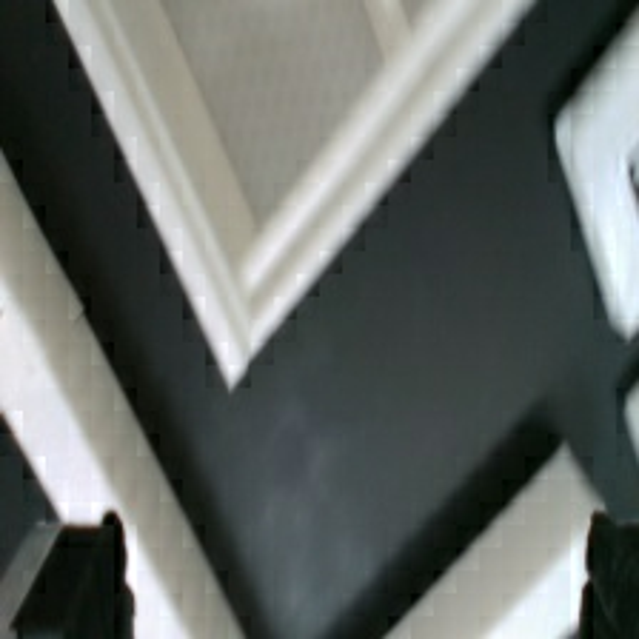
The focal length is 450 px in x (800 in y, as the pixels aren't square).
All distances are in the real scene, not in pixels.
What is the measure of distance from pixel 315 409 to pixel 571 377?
112mm

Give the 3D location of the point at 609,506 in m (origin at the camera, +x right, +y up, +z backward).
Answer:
(0.131, -0.050, -0.208)

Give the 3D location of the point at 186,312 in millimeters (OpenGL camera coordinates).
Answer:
(-56, 0, -185)

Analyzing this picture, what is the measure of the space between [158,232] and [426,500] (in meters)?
0.132

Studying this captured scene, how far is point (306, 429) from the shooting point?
0.195 meters

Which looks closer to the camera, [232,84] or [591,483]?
[232,84]

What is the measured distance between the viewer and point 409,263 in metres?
0.185

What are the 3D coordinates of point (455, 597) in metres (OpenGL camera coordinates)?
(0.059, -0.072, -0.205)

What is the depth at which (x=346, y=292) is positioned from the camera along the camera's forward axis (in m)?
0.186

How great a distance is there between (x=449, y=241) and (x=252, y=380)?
88 mm

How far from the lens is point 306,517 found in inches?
7.97

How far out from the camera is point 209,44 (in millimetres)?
167

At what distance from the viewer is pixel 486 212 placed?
18.3 centimetres

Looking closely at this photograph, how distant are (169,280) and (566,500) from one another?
0.176 metres

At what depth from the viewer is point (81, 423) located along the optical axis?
0.551ft

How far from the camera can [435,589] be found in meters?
0.210

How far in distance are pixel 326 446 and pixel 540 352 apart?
95 millimetres

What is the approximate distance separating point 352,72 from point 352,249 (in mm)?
39

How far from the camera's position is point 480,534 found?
0.683 feet

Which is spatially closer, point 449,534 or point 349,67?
point 349,67
